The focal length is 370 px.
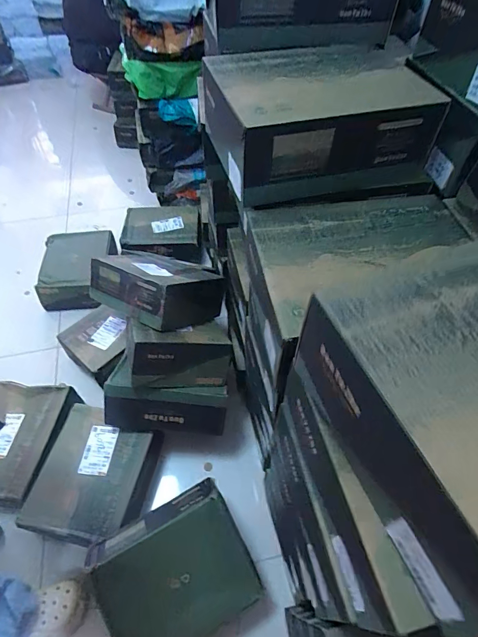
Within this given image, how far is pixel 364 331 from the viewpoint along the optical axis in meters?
0.294

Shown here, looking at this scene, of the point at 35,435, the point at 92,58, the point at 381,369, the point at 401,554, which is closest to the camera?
the point at 381,369

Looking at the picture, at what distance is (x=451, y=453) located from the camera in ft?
0.787

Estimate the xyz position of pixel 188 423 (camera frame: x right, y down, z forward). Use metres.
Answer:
(-0.137, 0.285, 1.011)

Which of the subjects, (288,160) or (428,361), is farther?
(288,160)

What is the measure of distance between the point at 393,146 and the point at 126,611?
1052mm

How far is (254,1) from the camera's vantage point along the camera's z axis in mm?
669

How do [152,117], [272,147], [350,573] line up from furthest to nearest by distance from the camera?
1. [152,117]
2. [272,147]
3. [350,573]

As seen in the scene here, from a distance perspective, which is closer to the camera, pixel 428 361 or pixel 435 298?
pixel 428 361

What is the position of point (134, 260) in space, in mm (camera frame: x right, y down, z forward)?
(-337, -188, 1202)

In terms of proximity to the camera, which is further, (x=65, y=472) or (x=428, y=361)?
(x=65, y=472)

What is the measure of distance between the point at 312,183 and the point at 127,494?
843 mm

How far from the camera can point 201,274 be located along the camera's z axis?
114.6 cm

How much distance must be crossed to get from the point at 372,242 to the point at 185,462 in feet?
2.865

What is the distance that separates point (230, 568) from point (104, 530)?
0.312 metres

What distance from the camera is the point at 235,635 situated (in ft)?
2.673

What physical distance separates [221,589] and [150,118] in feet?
5.490

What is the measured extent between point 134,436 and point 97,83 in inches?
91.90

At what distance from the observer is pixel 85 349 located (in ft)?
3.981

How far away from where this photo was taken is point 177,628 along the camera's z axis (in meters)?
0.788

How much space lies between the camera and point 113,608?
808 millimetres

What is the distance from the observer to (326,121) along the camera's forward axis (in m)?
0.534

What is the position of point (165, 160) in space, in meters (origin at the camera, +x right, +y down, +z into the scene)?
(-0.339, -0.727, 1.715)
